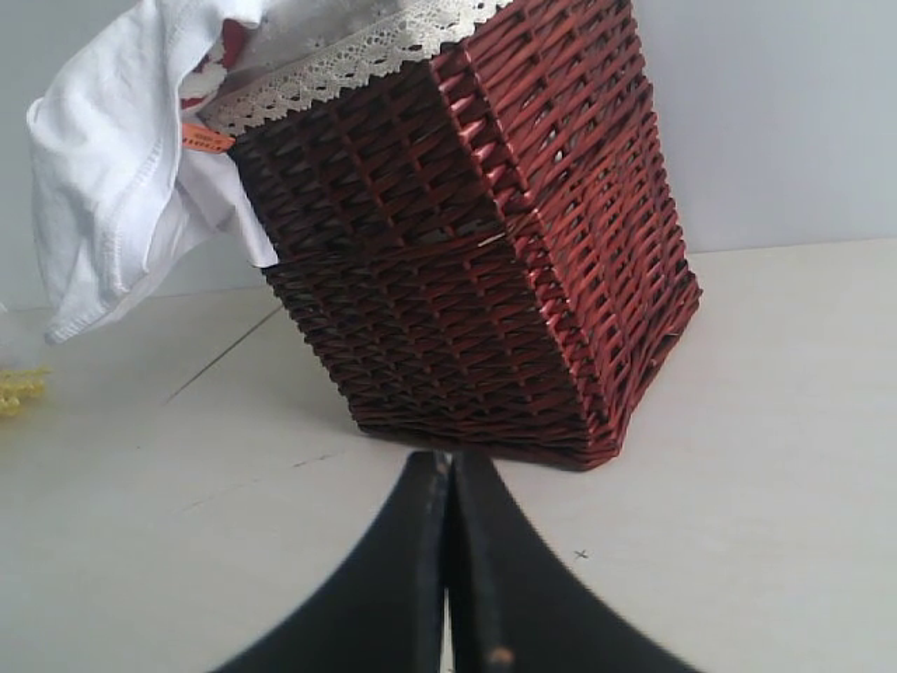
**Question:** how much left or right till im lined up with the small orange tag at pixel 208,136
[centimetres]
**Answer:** left: 16.0 centimetres

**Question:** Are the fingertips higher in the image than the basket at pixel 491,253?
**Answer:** no

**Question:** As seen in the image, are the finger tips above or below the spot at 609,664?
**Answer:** above

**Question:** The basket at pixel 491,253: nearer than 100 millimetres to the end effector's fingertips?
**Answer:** no

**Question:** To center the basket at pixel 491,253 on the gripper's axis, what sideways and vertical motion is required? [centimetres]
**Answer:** right: 3.3 centimetres, down: 4.7 centimetres

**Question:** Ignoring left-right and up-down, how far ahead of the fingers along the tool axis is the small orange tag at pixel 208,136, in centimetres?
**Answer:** 39.4 centimetres

